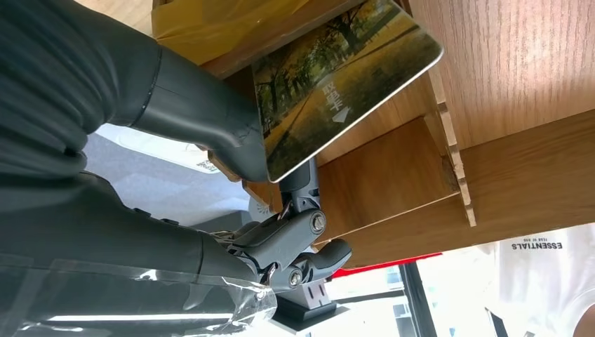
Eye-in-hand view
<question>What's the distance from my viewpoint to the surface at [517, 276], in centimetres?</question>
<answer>Roughly 64.9 centimetres.</answer>
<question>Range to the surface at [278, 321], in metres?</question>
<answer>Roughly 1.052 metres.</answer>
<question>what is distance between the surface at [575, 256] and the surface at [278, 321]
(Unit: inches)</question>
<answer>Roughly 33.4 inches.</answer>
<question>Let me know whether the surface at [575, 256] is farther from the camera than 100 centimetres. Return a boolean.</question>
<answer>False</answer>
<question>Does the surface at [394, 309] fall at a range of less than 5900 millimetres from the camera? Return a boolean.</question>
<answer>True</answer>
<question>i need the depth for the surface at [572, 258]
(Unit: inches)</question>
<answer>Roughly 23.8 inches.</answer>
